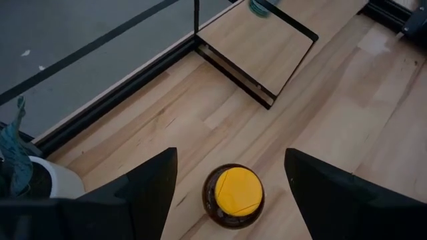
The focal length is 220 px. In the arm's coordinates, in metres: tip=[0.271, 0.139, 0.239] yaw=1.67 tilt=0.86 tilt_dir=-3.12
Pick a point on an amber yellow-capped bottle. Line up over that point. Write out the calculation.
Amber yellow-capped bottle: pixel (233, 196)
Spot straight below the gripper: (215, 199)
Offset right in the image ≈ 0.017 m
Offset up in the image ≈ 0.003 m
Image right, in the arm's axes = (cos(yaw), sin(yaw)) = (cos(1.67), sin(1.67)) = (-0.099, 0.995)
Image up, in the arm's axes = (-sin(yaw), cos(yaw)) = (-0.995, -0.099)
Move = offset right × image right + offset up × image up = 0.017 × (-0.099, 0.995) + 0.003 × (-0.995, -0.099) = (-0.005, 0.017) m
New position = tip + move = (0.271, 0.139) + (-0.005, 0.017) = (0.266, 0.156) m
Distance to move = √((-0.005)² + 0.017²) = 0.018 m
Lined up already (within 0.02 m)? 0.018 < 0.02, so yes
